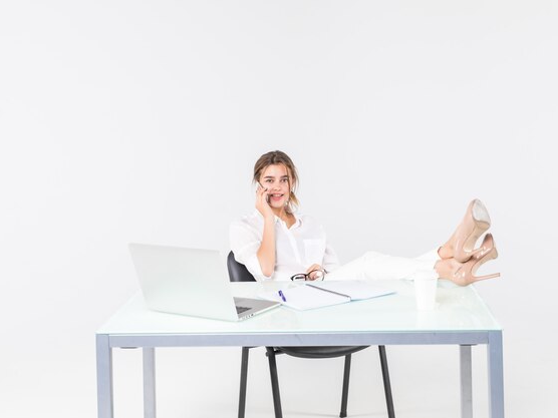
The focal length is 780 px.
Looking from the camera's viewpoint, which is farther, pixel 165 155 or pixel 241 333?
pixel 165 155

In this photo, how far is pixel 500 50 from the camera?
5.49 m

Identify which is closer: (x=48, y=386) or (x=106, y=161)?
(x=48, y=386)

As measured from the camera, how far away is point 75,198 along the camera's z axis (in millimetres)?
5283

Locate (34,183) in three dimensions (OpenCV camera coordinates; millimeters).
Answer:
(-1637, -168, 5248)

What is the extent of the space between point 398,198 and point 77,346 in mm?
2379

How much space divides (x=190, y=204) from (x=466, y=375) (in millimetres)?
3069

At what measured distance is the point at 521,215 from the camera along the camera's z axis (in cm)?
548

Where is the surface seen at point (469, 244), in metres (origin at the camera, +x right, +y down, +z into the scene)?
(0.63, 0.12, 2.59)

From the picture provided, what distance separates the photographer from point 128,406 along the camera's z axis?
11.0ft

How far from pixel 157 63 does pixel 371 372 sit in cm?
269

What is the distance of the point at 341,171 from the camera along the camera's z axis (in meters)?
5.44

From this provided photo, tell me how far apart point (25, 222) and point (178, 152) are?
112 cm

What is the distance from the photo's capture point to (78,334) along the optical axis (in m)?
4.65

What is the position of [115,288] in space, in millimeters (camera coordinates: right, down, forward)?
(-1091, 530, 5240)

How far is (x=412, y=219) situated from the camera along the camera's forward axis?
5.45 m

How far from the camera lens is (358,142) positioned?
5.46 m

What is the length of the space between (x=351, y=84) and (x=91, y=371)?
2.72 meters

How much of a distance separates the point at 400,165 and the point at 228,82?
1.33m

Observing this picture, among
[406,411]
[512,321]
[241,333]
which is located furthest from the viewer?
[512,321]

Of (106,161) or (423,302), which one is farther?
(106,161)

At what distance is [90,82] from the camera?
17.3 ft

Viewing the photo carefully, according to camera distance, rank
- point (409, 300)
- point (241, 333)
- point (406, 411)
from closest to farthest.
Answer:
point (241, 333) < point (409, 300) < point (406, 411)
